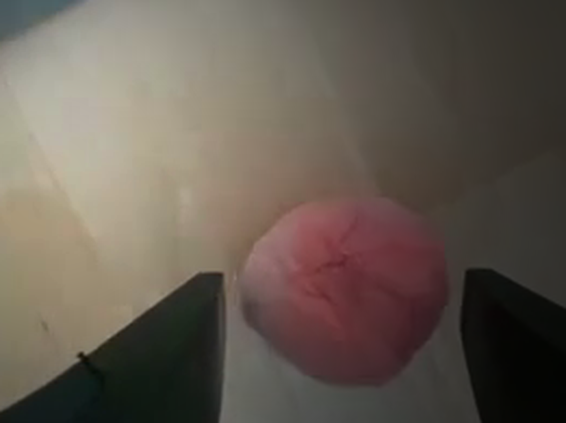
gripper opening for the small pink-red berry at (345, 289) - 28 mm
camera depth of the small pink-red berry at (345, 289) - 96 mm
